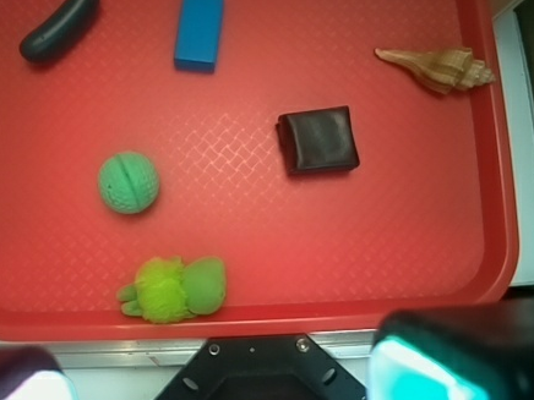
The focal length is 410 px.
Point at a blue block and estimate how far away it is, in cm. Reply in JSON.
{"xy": [200, 28], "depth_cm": 28.1}
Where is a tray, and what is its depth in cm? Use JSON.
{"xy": [224, 261], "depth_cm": 28.6}
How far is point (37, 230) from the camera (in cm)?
28.4
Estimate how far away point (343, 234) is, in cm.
29.0
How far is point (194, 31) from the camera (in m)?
0.281
